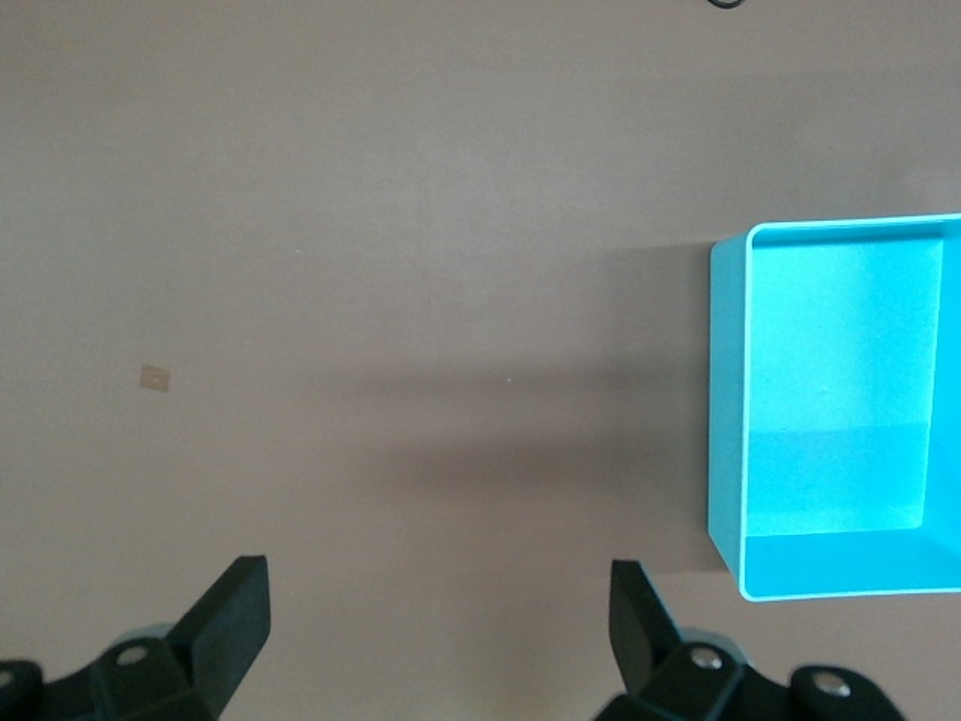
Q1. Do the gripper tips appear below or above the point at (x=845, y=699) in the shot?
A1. above

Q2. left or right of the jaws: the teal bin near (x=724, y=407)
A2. right

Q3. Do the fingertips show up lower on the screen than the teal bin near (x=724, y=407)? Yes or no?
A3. yes

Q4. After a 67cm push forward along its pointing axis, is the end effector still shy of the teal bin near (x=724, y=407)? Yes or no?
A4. no

